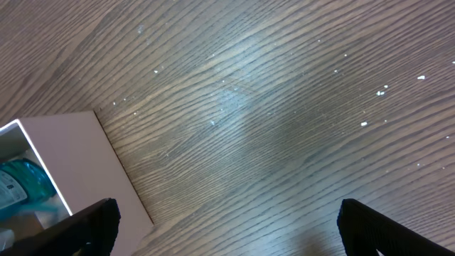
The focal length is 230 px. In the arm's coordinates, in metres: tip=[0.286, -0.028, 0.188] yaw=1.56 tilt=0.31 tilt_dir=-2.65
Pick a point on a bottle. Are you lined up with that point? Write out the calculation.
Bottle: pixel (27, 188)
Where the gripper would land: (250, 130)
Offset right in the picture ~ -0.303 m
Offset up in the picture ~ -0.087 m
Picture right, in the arm's axes = (cos(yaw), sin(yaw)) = (cos(1.56), sin(1.56)) = (0.011, 1.000)
Picture up, in the arm's axes = (-sin(yaw), cos(yaw)) = (-1.000, 0.011)
Move = offset right * picture right + offset up * picture up = -0.303 * (0.011, 1.000) + (-0.087) * (-1.000, 0.011) = (0.084, -0.304) m
Goal = tip + move = (0.286, -0.028) + (0.084, -0.304) = (0.370, -0.332) m
Distance to move = sqrt(0.084**2 + (-0.304)**2) = 0.315 m
Lined up (within 0.02 m)? 0.315 >= 0.02, so no
